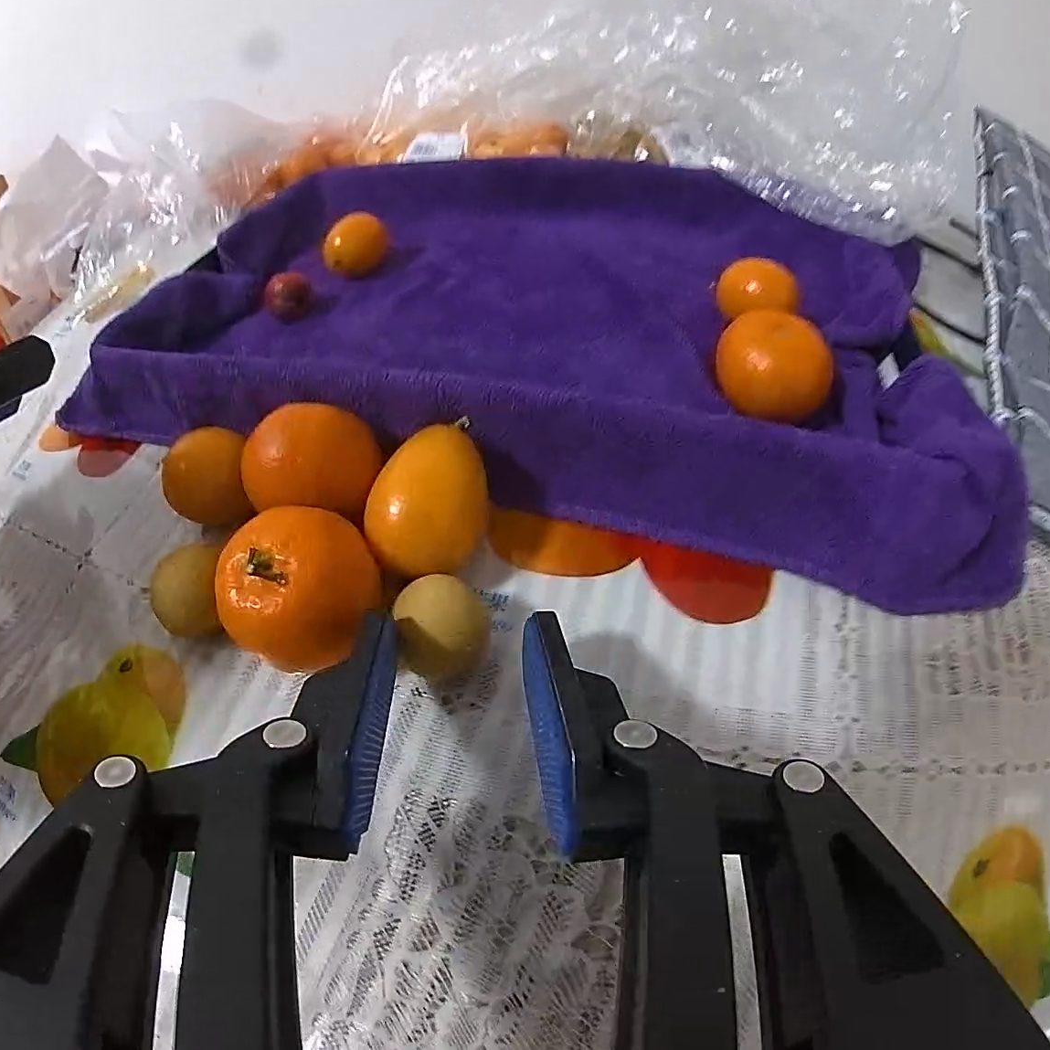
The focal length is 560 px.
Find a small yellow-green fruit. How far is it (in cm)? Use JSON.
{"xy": [440, 614], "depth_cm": 12.2}
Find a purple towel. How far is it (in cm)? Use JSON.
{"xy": [542, 297], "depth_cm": 23.1}
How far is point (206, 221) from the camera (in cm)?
36.2
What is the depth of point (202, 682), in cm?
14.2
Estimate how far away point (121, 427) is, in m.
0.22
